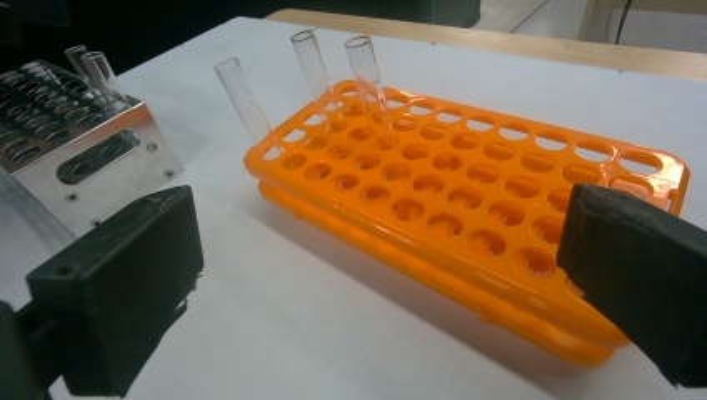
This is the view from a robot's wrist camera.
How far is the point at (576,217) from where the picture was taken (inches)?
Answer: approximately 3.0 in
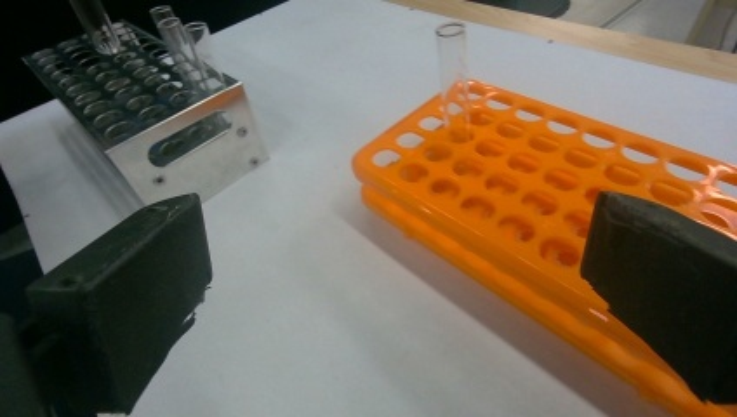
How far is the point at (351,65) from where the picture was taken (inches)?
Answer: approximately 16.7 in
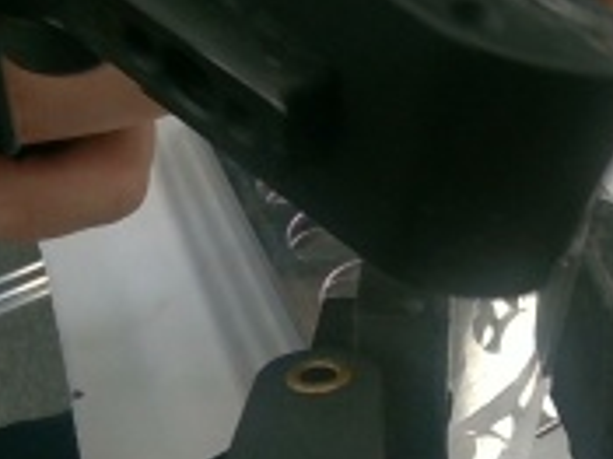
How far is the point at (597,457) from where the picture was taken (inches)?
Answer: approximately 3.1 in
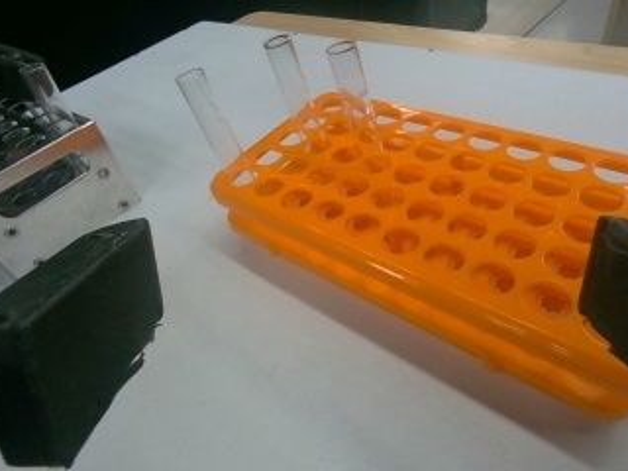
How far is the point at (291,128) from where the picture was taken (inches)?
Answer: approximately 11.5 in
